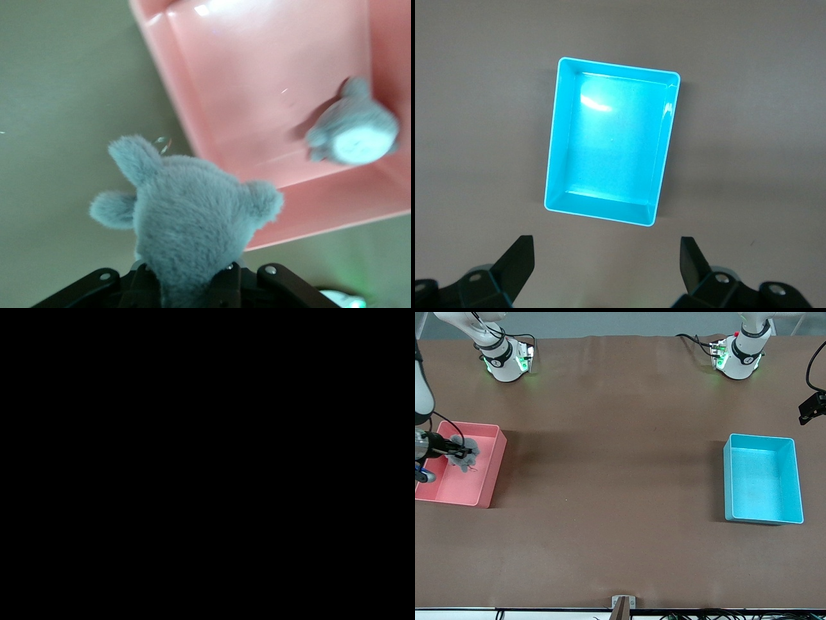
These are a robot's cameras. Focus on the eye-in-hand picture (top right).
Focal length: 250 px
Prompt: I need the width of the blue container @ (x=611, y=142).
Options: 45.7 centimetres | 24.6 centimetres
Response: 24.6 centimetres

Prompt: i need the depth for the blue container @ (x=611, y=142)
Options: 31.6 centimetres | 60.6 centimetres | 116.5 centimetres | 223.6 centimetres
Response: 60.6 centimetres

